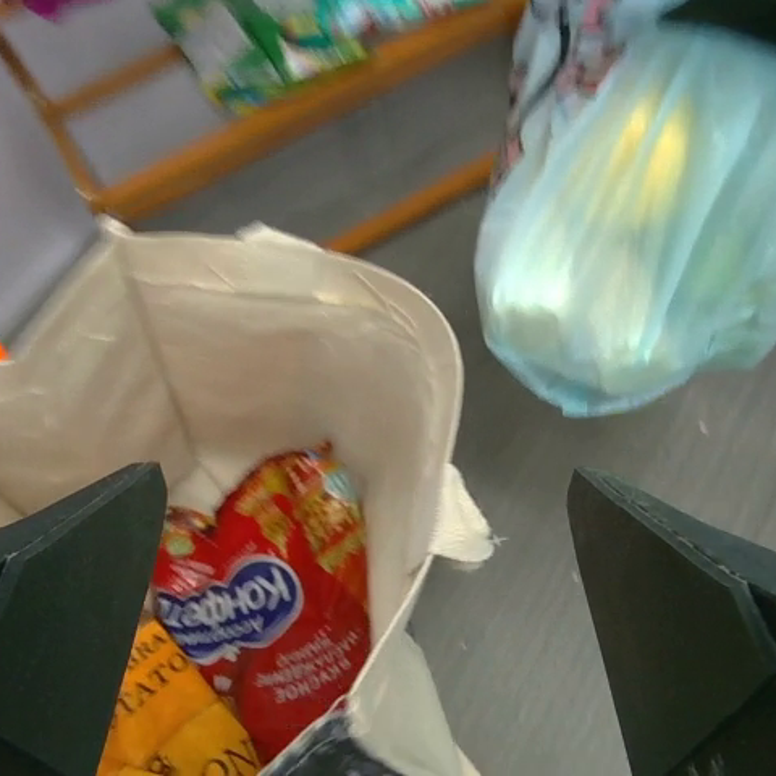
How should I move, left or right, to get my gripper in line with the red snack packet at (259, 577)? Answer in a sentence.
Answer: For the red snack packet at (259, 577), it's left.
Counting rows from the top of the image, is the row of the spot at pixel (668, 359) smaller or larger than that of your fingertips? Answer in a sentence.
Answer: The row number is smaller for the spot at pixel (668, 359).
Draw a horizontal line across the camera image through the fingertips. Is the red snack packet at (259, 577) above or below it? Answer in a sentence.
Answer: In the camera image, the red snack packet at (259, 577) is below the fingertips.
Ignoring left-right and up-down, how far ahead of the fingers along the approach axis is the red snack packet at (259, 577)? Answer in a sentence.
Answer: That'd be 0.121m.
